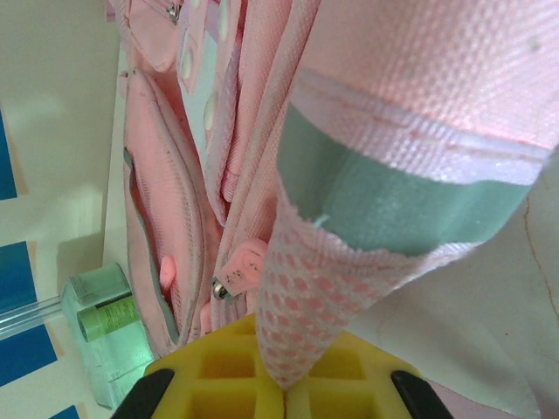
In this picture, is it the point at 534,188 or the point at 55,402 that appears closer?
the point at 534,188

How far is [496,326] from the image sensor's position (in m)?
0.177

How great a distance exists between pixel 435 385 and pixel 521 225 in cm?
11.7

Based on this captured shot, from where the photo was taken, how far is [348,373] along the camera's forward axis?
7.1cm

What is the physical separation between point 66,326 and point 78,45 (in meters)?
0.686

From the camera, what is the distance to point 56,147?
534 millimetres

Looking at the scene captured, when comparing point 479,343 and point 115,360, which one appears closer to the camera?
point 479,343

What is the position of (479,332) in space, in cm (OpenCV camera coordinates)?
(11.0, 6.7, 18.4)

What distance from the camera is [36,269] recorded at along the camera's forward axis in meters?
0.724

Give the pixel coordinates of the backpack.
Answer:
(166, 201)

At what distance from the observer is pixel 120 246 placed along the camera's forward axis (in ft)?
2.117

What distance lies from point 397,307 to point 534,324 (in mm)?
73

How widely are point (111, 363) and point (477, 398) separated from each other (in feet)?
1.943

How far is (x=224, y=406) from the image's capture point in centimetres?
6.0

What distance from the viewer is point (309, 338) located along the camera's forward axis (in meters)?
0.064

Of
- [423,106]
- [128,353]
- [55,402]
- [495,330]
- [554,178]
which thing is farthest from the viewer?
[55,402]

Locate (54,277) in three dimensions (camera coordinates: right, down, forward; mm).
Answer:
(-511, 159, 779)

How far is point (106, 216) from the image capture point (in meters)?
0.671
